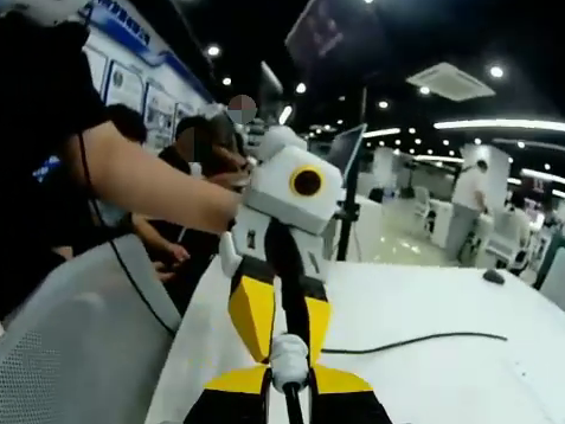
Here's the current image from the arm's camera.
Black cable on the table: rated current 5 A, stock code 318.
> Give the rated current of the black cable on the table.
5 A
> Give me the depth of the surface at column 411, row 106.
158.9 inches
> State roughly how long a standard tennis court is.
A standard tennis court is about 23.8 metres (78 feet) long.
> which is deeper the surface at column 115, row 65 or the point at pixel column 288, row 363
The surface at column 115, row 65
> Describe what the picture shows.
A gripper with yellow and black jaws is held over a white table with a white device and a black cable, in a dark-ceilinged office where several people are sitting or standing.
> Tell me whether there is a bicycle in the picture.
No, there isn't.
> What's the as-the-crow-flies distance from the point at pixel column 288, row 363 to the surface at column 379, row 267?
26.1 inches
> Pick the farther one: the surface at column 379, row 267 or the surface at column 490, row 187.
The surface at column 490, row 187
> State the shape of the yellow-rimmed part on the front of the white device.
Round, like a ring.
